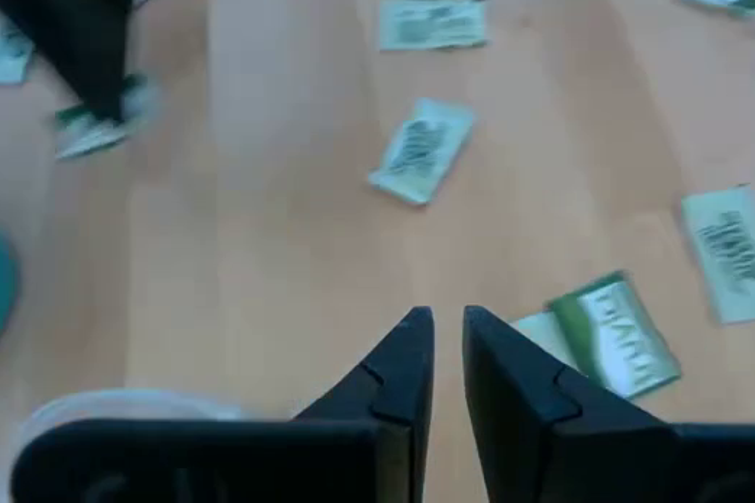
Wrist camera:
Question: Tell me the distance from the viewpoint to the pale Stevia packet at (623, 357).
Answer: 19.7 cm or so.

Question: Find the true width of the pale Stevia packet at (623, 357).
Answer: 3.7 cm

